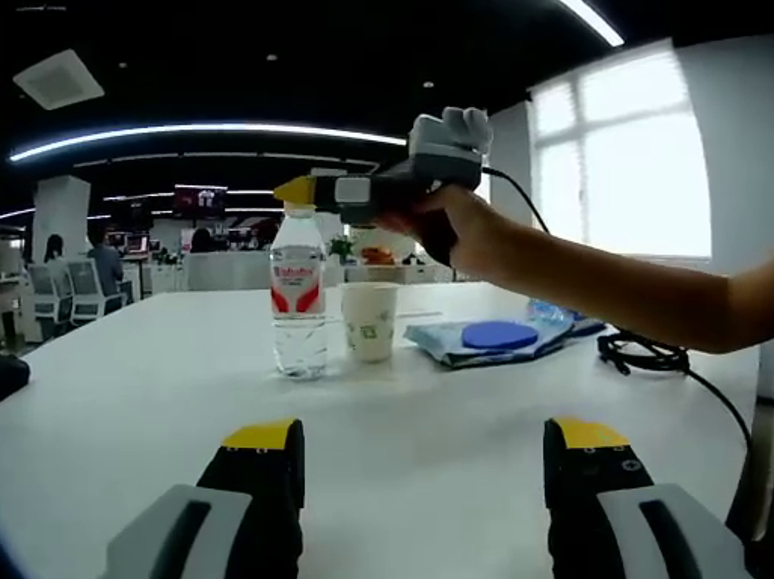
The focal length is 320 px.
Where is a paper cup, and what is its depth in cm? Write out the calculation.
Position in the image: (370, 320)
Opposite edges: (342, 319), (393, 324)
Size in pixels = √((393 - 342)² + (324 - 319)²) = 51 px
Actual size ≈ 5.8 cm
Depth = focal length × actual size / size in pixels = 320 × 5.8 / 51 = 36.4 cm
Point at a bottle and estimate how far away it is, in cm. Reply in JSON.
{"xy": [299, 296], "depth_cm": 28.0}
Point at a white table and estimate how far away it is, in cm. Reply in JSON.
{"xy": [406, 451], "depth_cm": 18.0}
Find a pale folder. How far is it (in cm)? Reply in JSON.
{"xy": [438, 340], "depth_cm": 38.6}
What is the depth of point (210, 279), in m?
1.67
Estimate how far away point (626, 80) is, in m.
2.07
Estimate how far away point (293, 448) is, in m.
0.09
